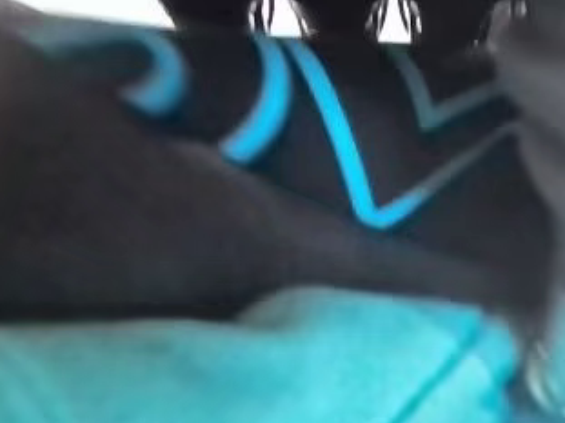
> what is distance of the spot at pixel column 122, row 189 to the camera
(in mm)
Around 106 mm
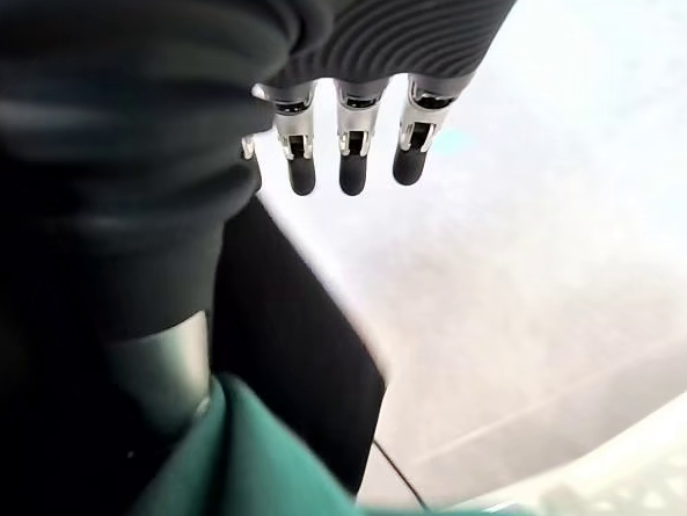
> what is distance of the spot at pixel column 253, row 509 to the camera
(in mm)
Around 59 mm
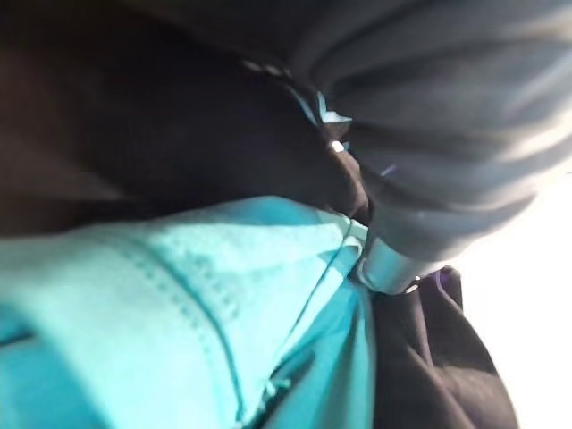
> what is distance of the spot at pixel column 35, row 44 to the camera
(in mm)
Around 69 mm
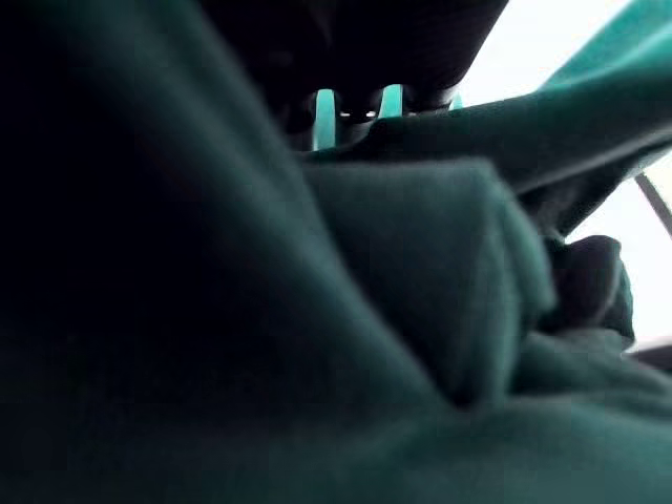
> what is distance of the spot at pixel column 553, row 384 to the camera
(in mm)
Around 78 mm
